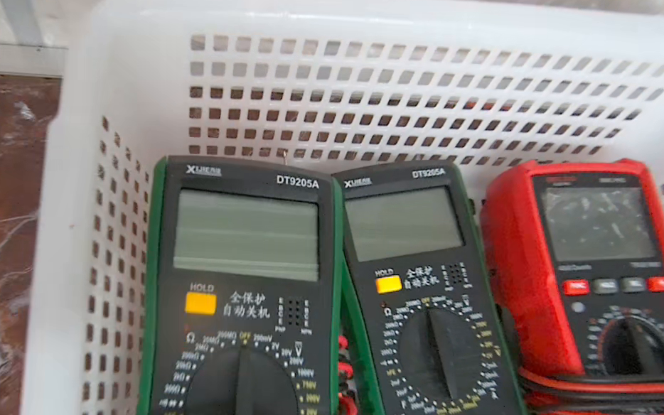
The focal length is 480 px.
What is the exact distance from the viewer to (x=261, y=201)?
0.697ft

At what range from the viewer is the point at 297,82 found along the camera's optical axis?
9.85 inches

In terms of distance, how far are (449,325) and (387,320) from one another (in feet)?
0.11

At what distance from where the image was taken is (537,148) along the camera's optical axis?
0.33 metres

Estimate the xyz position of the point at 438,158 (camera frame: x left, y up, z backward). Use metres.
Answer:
(-0.059, 0.026, -0.311)

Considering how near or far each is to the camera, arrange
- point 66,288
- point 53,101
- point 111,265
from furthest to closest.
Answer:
point 53,101 > point 111,265 > point 66,288

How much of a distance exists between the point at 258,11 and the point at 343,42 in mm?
44

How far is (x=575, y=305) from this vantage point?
0.27 m

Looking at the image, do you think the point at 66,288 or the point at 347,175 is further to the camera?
the point at 347,175

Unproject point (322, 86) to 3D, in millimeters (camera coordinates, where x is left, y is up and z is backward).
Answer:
(8, 57, -255)

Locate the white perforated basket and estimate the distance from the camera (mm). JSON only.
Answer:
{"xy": [107, 21], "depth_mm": 190}

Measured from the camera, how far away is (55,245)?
0.510ft

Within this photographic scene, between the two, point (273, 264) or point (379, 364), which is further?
point (379, 364)

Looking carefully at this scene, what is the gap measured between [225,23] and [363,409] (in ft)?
0.63

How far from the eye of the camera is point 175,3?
0.666 ft

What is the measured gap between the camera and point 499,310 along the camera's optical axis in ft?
0.97

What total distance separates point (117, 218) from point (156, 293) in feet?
0.13

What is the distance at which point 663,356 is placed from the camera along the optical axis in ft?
0.90
